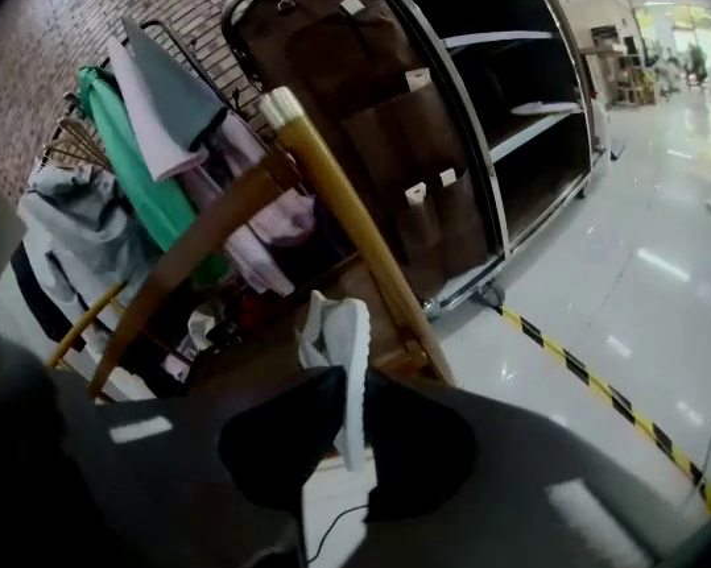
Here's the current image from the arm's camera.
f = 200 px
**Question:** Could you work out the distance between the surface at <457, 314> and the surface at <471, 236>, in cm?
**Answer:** 28.7

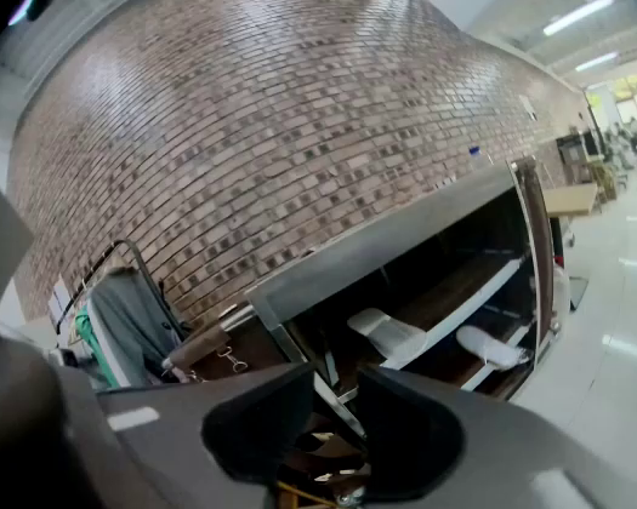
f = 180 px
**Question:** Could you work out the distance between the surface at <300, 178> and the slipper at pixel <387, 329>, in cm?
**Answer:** 69.4

